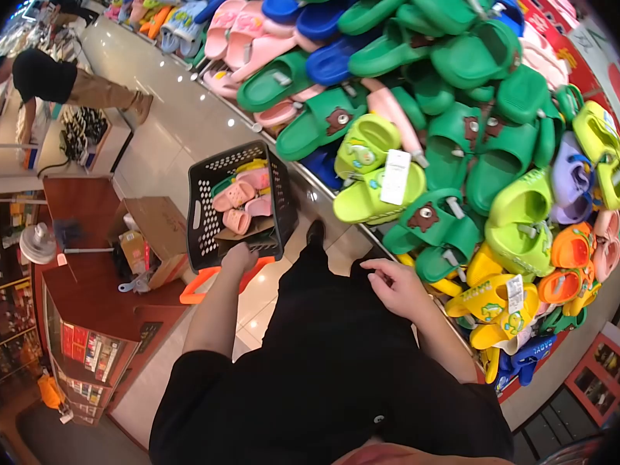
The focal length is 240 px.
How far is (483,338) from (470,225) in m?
0.310

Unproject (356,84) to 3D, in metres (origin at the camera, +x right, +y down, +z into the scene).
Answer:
(0.098, -0.306, 0.416)

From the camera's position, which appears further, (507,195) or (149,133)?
(149,133)

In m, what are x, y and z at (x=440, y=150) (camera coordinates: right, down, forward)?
(0.247, -0.155, 0.380)

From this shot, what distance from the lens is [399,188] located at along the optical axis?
396 millimetres

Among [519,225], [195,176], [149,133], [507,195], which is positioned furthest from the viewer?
[149,133]

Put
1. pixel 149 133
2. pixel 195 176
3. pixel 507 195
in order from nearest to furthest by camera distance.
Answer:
pixel 507 195 → pixel 195 176 → pixel 149 133

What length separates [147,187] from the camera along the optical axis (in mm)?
1719

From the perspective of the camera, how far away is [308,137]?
454mm

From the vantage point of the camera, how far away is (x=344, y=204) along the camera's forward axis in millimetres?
487

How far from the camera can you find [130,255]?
113.2 centimetres

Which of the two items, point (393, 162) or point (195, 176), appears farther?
point (195, 176)

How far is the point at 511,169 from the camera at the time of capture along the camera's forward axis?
28.7 cm

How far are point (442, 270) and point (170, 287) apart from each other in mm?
1785

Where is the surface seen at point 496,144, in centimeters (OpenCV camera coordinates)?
(30.2, -14.4, 27.6)

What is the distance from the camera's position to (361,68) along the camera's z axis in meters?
0.308

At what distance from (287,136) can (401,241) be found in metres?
0.323

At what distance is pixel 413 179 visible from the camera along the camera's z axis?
1.355 feet

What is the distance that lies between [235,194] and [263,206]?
0.458 feet

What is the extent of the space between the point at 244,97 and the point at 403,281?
0.469 m

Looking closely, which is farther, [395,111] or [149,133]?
[149,133]

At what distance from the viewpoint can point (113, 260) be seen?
1.031 meters

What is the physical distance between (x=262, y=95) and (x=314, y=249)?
898 millimetres
